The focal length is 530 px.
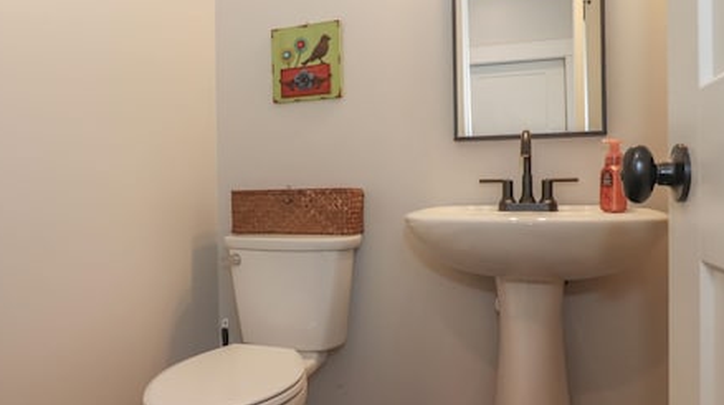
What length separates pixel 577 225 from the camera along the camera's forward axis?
45.2 inches

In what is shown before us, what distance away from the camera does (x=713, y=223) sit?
21.0 inches

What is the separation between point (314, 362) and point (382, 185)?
1.93 feet

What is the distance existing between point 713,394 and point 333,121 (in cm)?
138

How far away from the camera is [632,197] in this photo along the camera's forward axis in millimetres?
608

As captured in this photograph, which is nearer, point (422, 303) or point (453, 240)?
point (453, 240)

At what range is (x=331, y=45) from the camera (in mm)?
1762

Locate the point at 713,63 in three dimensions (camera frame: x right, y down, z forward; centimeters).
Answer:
(34, -14, 56)

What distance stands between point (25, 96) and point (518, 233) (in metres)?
1.15

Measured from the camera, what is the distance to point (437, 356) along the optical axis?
1.69m

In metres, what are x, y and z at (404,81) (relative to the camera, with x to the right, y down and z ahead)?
(0.13, -0.38, 1.70)

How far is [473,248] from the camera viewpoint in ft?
4.05

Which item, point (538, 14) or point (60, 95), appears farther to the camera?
point (538, 14)

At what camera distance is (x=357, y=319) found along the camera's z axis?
5.79ft

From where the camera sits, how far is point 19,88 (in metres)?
1.17

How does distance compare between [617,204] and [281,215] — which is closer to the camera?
[617,204]

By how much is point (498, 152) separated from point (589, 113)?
259 millimetres

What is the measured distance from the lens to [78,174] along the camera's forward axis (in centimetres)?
132

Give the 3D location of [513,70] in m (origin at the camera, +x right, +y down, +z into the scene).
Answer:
(0.44, -0.39, 1.60)

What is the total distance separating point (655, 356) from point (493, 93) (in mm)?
844

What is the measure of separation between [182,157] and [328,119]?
0.50 metres
